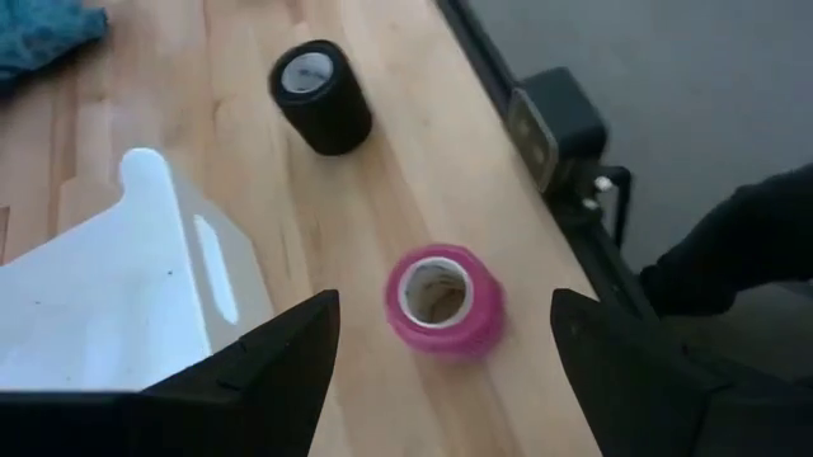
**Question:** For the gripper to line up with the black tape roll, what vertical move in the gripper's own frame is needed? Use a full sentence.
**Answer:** The TCP, moving up or down in the tool frame to center on the black tape roll, needs to go 48 mm up.

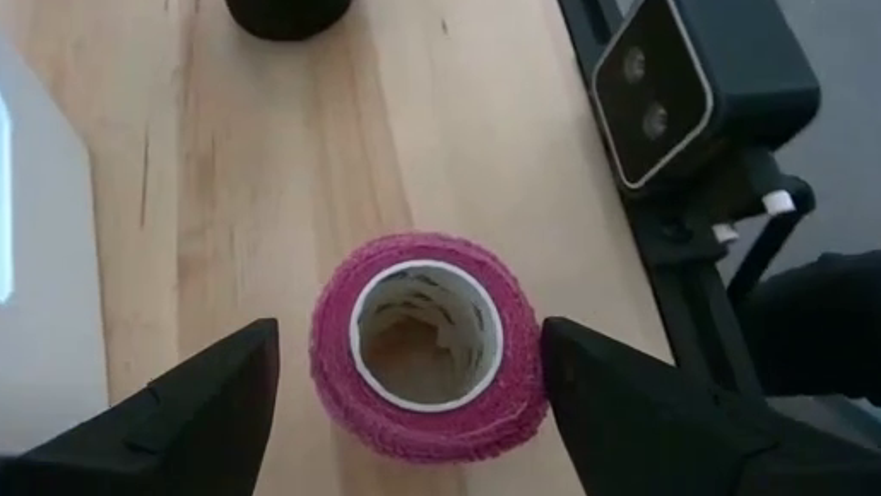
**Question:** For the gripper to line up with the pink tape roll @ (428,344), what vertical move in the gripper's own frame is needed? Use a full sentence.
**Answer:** The TCP, moving up or down in the tool frame to center on the pink tape roll @ (428,344), needs to go 27 mm down.

